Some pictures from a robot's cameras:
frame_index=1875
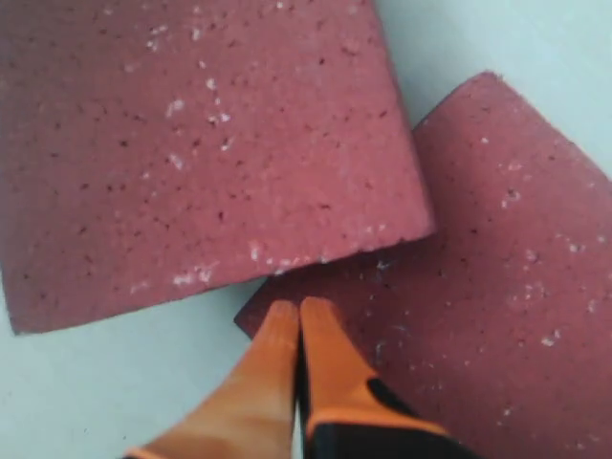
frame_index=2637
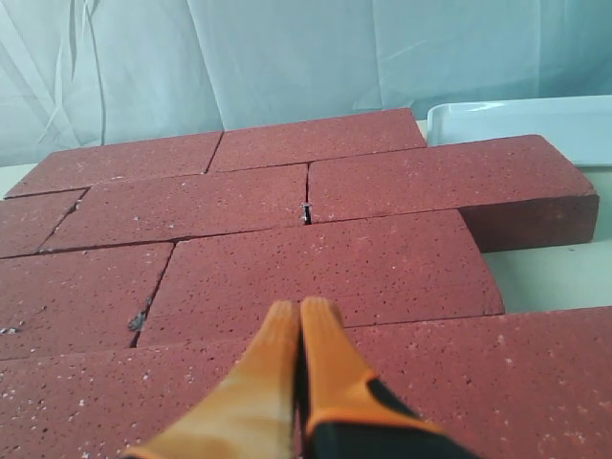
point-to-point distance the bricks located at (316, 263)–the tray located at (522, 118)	43.1 cm
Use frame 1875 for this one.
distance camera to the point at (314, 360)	8.7 cm
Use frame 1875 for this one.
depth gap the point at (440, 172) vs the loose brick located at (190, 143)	4.2 cm
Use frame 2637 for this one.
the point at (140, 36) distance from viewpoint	67.7 cm
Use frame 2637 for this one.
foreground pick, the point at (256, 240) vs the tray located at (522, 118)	The point at (256, 240)
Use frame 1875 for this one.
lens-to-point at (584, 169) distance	14.5 cm
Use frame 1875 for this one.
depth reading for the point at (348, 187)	10.3 cm
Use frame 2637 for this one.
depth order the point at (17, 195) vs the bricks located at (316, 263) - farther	The point at (17, 195)
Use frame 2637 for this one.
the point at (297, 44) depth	66.6 cm
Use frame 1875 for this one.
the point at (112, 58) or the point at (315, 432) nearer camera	The point at (315, 432)
